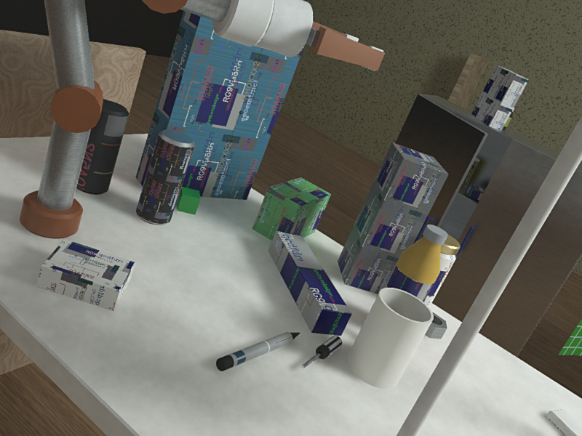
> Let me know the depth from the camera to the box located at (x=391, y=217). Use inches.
34.8 inches
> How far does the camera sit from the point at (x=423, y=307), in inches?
28.7 inches
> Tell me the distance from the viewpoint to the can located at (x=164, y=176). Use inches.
33.0 inches
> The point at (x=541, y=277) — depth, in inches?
85.2 inches
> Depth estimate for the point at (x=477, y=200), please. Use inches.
91.0 inches
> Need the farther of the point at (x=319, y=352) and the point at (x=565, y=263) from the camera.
The point at (x=565, y=263)
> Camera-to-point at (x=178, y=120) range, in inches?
36.3 inches
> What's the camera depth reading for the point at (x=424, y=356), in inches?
32.3 inches
